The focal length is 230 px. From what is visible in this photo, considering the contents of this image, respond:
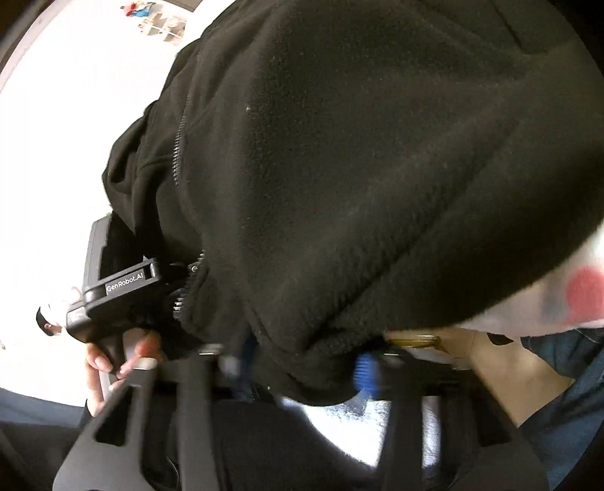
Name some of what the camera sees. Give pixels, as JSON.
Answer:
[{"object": "white table", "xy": [76, 113]}, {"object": "black fleece jacket", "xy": [377, 170]}]

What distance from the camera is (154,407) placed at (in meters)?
0.050
